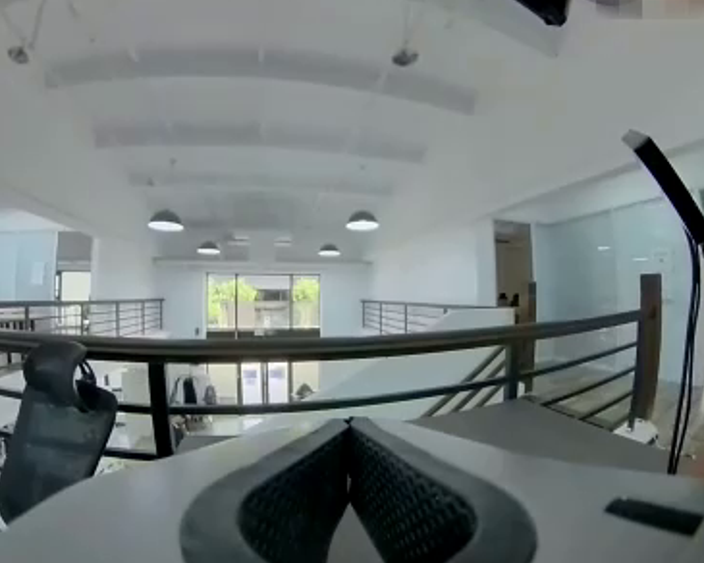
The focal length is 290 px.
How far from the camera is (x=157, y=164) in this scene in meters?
4.895

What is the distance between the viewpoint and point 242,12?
2.178 meters

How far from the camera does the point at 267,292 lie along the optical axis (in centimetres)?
735.1

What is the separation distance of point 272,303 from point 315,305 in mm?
1119

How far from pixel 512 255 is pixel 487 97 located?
3.927 m

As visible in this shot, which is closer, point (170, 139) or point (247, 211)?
point (170, 139)

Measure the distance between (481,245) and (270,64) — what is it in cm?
398.6

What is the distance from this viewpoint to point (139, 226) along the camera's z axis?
18.497ft

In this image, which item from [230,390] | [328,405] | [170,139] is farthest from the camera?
[230,390]

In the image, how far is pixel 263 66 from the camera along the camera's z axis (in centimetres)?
295.9

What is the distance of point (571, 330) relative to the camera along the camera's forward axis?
1.300 metres

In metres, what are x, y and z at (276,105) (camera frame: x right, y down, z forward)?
(-1.102, -2.576, 3.766)

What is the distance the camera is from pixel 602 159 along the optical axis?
6.969 ft

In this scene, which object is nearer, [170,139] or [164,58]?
[164,58]

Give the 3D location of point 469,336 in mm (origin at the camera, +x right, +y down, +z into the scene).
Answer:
(489, 231, 1152)

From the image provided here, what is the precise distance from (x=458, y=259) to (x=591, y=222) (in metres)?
2.407

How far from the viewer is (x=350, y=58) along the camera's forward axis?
2.960m

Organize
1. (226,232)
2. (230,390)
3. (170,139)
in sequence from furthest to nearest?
1. (230,390)
2. (226,232)
3. (170,139)

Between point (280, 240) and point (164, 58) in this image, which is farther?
point (280, 240)

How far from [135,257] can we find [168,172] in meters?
2.138

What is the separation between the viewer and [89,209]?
4.036 meters

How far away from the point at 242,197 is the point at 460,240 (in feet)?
16.089

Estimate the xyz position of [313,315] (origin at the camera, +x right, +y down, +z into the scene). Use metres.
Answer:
(-1.030, 0.906, 7.677)
